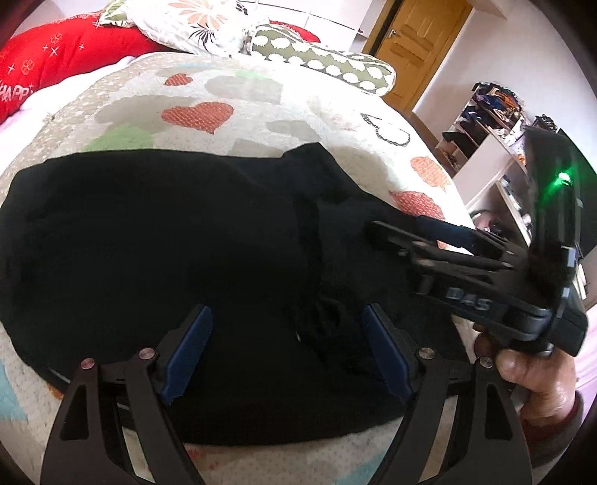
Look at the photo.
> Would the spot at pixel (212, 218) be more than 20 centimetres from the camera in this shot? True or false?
false
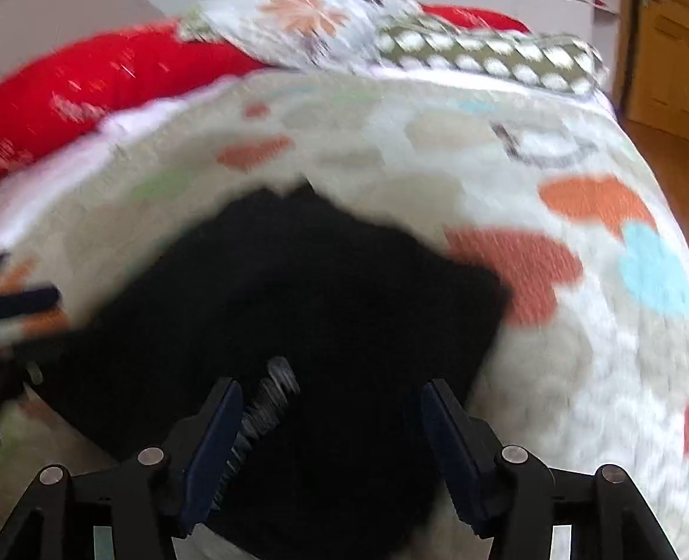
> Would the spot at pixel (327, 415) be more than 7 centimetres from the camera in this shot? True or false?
true
